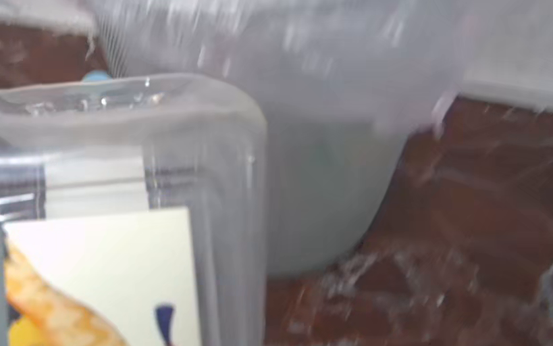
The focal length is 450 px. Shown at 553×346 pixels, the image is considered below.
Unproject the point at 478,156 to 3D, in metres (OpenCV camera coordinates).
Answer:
(0.179, -0.018, 0.535)

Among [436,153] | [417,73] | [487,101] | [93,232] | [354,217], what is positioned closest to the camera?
[93,232]

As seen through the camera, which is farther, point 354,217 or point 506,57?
point 506,57

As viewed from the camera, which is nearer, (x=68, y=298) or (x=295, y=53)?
(x=68, y=298)

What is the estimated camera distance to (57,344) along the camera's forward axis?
58mm

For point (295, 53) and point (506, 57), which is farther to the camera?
point (506, 57)

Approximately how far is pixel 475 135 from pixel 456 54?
333mm

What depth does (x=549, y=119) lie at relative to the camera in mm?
570

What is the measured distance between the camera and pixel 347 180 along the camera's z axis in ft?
1.147

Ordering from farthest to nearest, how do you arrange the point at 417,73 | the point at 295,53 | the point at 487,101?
the point at 487,101 → the point at 417,73 → the point at 295,53

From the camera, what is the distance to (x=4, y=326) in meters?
0.056

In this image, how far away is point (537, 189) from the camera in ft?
1.689

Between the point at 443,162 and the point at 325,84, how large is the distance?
34.0cm

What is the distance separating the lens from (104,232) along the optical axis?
5.8 cm

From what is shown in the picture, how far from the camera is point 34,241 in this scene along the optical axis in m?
0.055

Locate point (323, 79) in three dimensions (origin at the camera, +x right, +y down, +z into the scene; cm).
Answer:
(1.8, -3.8, 21.2)

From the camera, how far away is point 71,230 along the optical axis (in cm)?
5.7

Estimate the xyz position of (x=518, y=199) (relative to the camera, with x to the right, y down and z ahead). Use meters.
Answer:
(0.198, 0.017, 0.506)

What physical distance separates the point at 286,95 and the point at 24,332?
0.565 feet

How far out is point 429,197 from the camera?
1.643 feet

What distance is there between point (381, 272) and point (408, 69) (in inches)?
10.05

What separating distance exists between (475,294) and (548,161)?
0.163 metres
